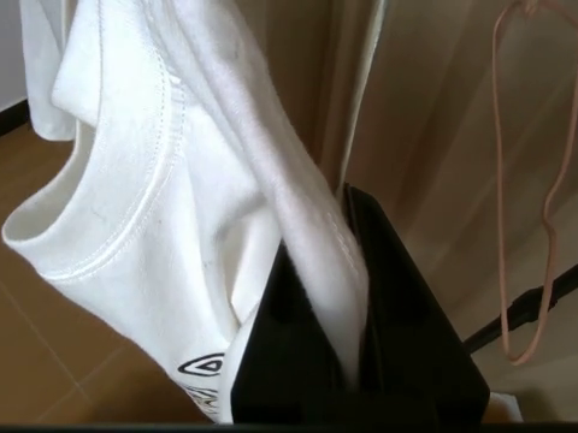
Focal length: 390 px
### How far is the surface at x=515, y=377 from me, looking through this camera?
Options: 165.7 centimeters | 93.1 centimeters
93.1 centimeters

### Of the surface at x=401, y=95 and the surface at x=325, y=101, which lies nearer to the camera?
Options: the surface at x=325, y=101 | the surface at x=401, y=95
the surface at x=401, y=95

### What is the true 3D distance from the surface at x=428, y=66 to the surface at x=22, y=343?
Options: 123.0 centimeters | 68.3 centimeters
123.0 centimeters

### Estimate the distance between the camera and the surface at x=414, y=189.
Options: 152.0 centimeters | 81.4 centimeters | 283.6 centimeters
81.4 centimeters

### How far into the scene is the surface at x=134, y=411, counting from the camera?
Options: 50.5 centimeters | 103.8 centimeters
103.8 centimeters

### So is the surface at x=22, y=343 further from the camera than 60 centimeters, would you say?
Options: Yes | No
Yes

